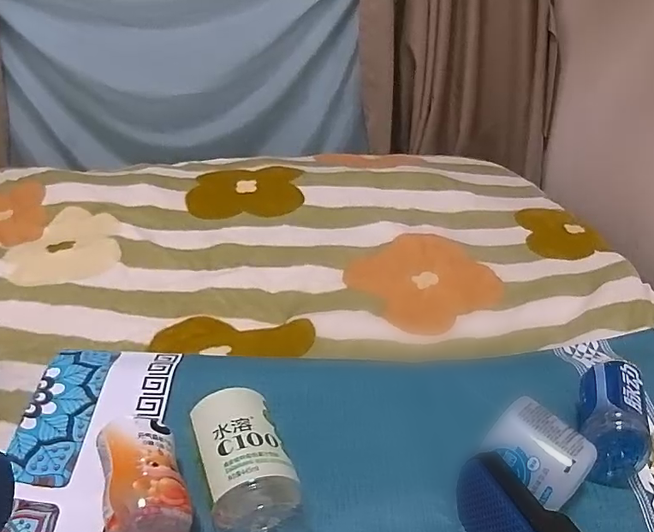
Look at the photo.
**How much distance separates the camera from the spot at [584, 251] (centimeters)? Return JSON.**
{"estimate_cm": 101.6}

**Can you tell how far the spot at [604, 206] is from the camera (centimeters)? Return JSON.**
{"estimate_cm": 125.6}

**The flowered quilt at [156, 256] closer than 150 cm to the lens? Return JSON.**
{"estimate": true}

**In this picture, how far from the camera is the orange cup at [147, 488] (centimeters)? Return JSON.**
{"estimate_cm": 29.1}

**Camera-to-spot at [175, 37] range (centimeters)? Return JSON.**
{"estimate_cm": 141.5}

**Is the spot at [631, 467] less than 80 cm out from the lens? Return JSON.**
{"estimate": true}

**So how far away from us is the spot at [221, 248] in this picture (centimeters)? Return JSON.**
{"estimate_cm": 100.0}

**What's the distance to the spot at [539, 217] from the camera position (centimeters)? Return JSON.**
{"estimate_cm": 116.7}

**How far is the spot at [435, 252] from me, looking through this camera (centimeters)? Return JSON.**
{"estimate_cm": 101.6}

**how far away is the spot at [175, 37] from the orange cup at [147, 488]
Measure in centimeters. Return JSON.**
{"estimate_cm": 142.8}

